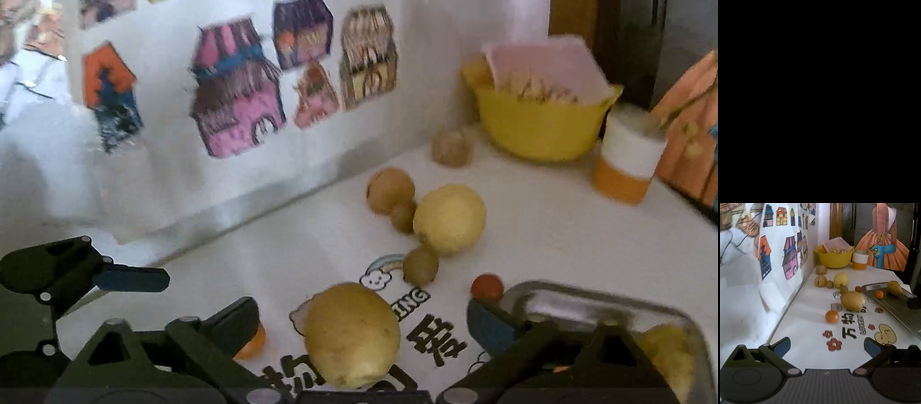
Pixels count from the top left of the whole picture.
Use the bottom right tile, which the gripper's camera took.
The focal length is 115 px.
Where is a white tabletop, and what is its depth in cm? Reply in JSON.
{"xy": [801, 326], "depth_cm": 25.7}
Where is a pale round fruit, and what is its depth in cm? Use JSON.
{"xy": [841, 280], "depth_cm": 37.5}
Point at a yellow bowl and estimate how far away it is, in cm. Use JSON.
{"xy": [834, 257], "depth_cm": 49.3}
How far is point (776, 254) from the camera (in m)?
0.203
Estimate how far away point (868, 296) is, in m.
0.369
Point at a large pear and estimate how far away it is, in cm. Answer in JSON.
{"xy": [851, 299], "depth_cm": 27.7}
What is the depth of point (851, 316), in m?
0.290
